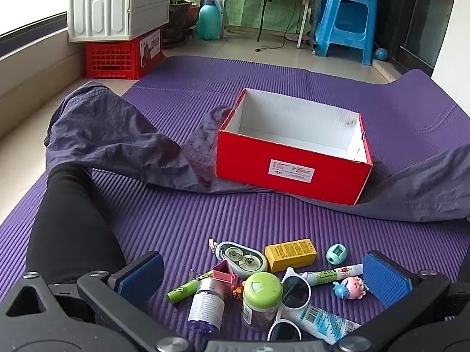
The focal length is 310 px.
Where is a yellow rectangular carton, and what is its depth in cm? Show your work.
Position in the image: (291, 255)
Edge pixels: (266, 260), (316, 249)
Apparent span = √((316 − 266)² + (260 − 249)²) = 51 px
Physical span ≈ 7.6 cm
Depth = focal length × physical span / apparent span = 310 × 7.6 / 51 = 46.2 cm
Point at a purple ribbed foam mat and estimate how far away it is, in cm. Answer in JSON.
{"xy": [184, 219], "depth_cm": 50.9}
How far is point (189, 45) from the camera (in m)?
1.492
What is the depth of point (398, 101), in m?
1.144
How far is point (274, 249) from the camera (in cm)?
44.4
